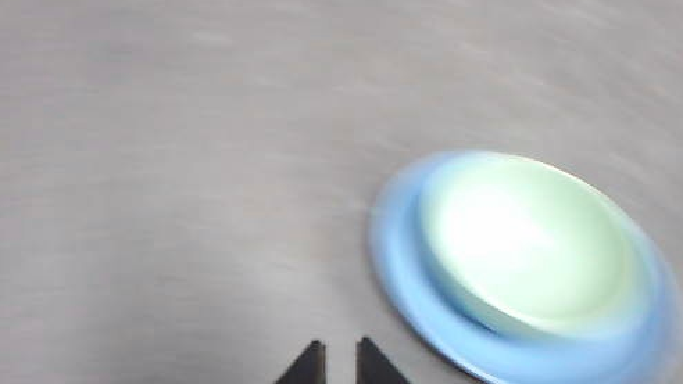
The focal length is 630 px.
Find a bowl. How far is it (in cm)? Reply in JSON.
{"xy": [533, 240], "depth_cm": 44.9}
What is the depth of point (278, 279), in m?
0.422
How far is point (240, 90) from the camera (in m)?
0.540
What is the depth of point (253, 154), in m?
0.492
